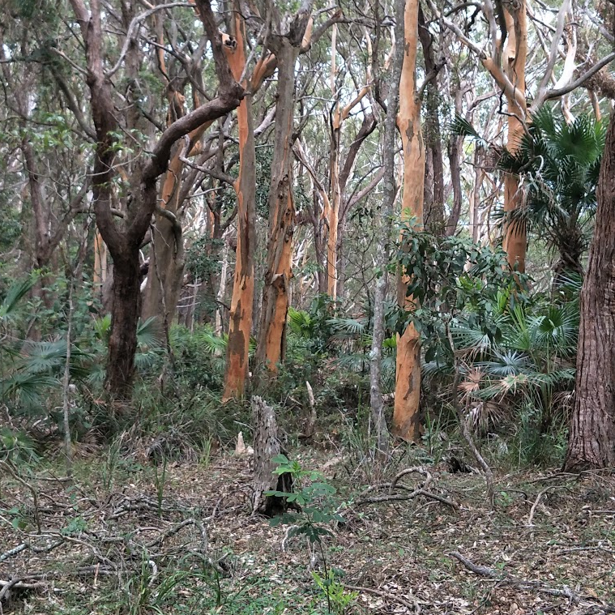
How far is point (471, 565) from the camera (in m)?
5.484
